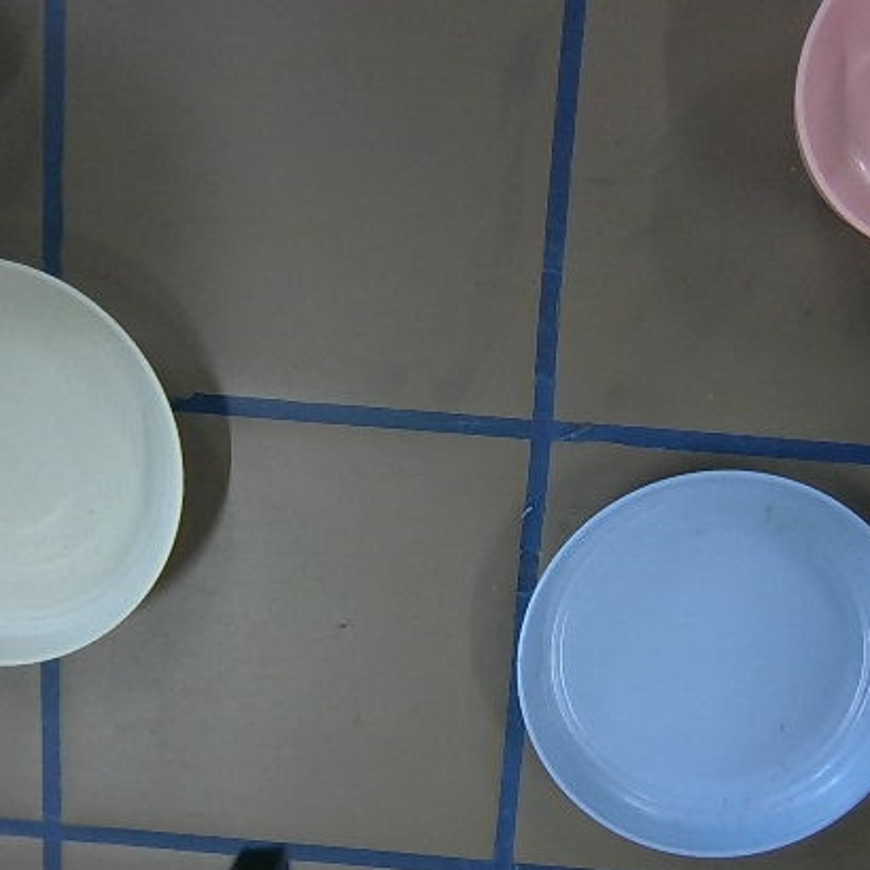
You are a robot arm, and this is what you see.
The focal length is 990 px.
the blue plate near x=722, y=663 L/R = right
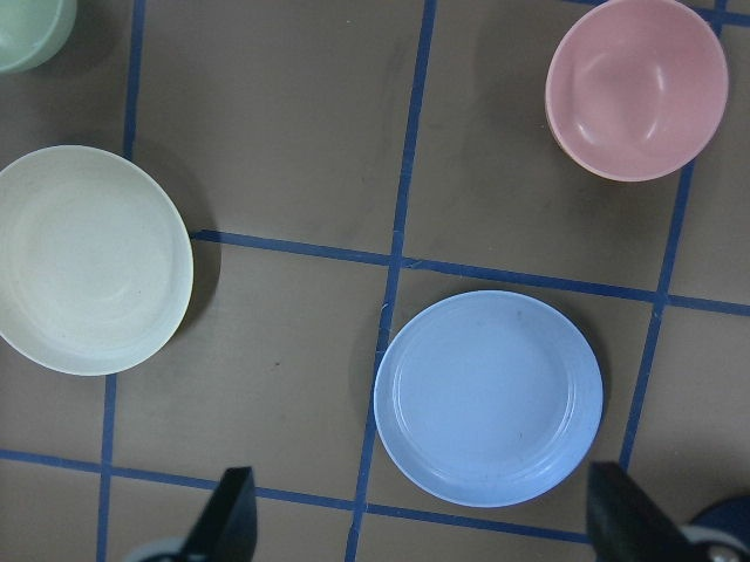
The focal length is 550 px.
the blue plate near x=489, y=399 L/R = right
